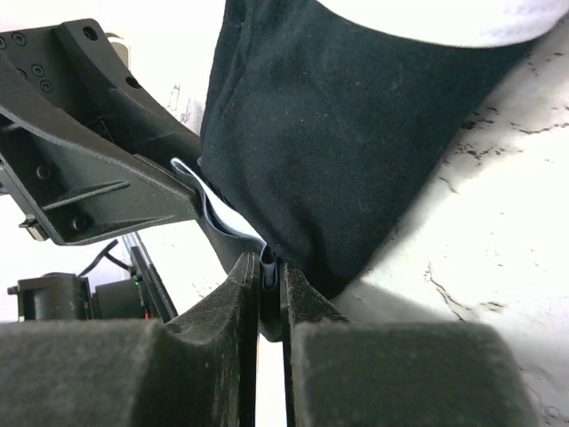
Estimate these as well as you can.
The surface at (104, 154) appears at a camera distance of 15 centimeters.
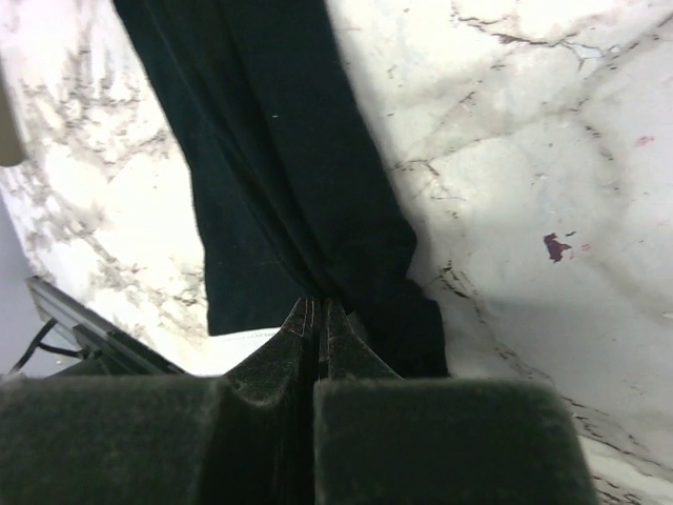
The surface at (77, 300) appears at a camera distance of 45 centimeters.
